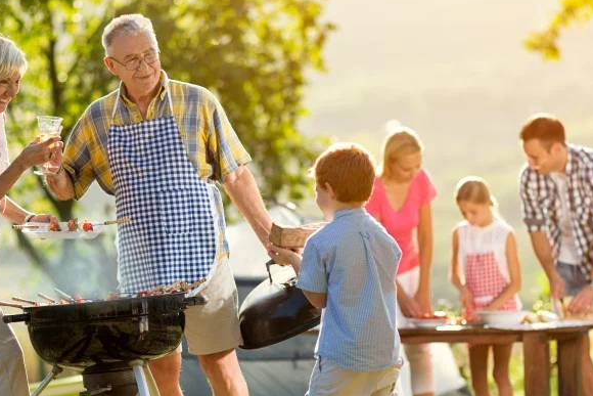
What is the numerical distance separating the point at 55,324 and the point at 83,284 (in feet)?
30.7

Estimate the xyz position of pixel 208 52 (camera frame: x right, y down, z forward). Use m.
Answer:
(-0.97, -1.59, 13.95)

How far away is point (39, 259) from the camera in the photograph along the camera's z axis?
16.4m

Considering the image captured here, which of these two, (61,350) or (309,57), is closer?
(61,350)

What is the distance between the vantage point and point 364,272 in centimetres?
449

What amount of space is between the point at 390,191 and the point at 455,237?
83 cm

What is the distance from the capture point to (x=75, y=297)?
4.90 m

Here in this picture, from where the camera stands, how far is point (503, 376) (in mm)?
7463

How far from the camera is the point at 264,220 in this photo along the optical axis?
5.28m

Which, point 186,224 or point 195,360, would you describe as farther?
point 195,360

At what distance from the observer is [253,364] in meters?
9.04

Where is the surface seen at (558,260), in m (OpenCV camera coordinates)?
(1.47, 0.35, 7.05)

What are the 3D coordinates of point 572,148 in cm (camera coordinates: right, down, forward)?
(153, -27, 698)

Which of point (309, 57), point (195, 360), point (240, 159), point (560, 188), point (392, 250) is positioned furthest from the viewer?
point (309, 57)

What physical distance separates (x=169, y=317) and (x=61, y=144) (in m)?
0.79

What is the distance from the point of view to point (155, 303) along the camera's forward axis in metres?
4.59

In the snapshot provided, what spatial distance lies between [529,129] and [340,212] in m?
2.55

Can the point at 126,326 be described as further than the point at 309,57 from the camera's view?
No

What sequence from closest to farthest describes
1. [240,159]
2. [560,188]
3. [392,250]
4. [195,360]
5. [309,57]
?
[392,250] < [240,159] < [560,188] < [195,360] < [309,57]

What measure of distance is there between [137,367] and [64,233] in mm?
603

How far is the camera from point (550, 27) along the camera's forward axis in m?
13.3

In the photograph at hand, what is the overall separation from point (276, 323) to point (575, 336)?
242 cm

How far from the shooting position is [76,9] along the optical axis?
616 inches
